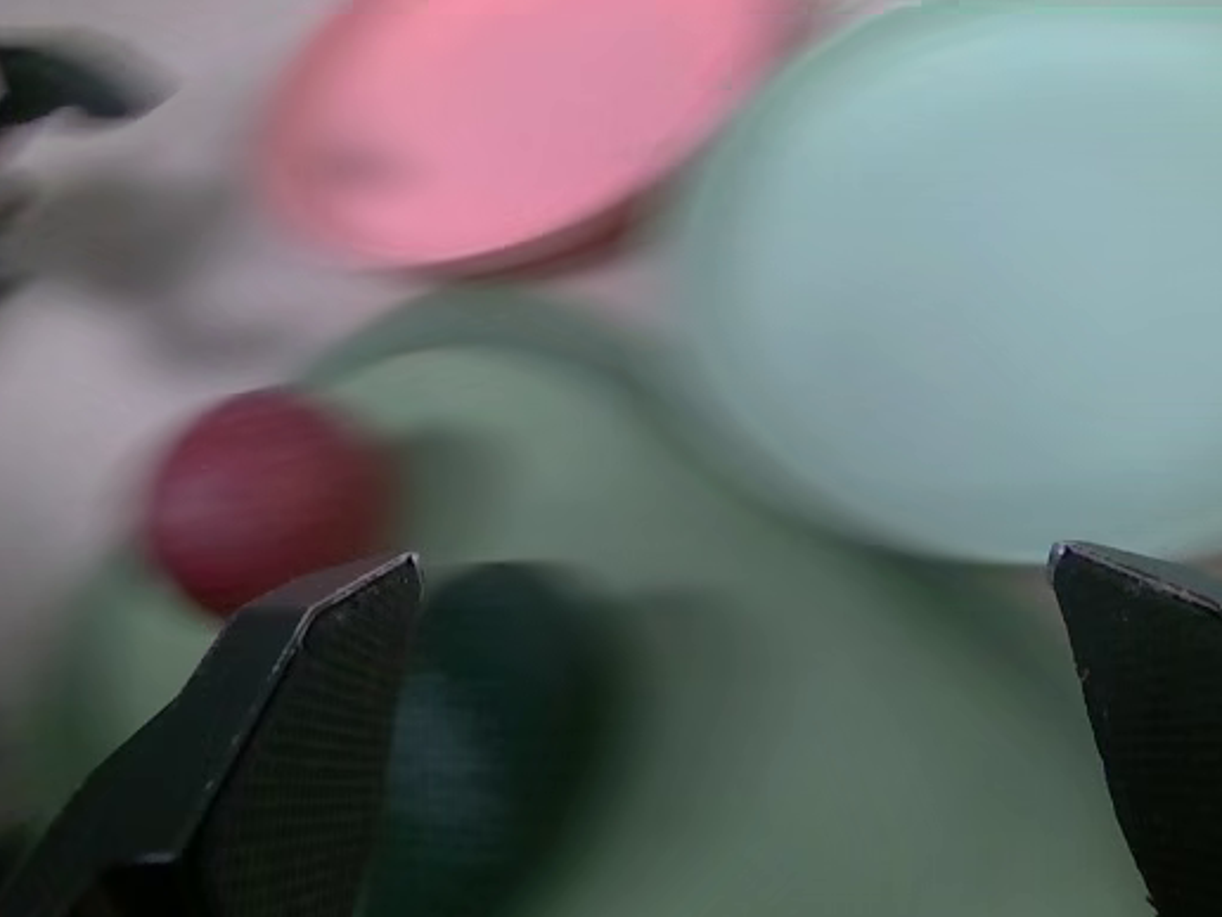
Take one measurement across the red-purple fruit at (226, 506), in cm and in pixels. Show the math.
Physical span ≈ 5.8 cm
Opposite edges: (143, 541), (374, 444)
Span in pixels = √((374 − 143)² + (541 − 444)²) = 251 px
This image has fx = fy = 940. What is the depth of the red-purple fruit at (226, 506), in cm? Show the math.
Depth = focal length × physical span ÷ span in pixels = 940 × 5.8 ÷ 251 = 21.7 cm
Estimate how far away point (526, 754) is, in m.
0.171
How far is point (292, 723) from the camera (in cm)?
6.8
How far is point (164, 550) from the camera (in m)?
0.217
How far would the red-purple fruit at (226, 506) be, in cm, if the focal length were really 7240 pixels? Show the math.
Depth = focal length × physical span ÷ span in pixels = 7240 × 5.8 ÷ 251 = 167.3 cm
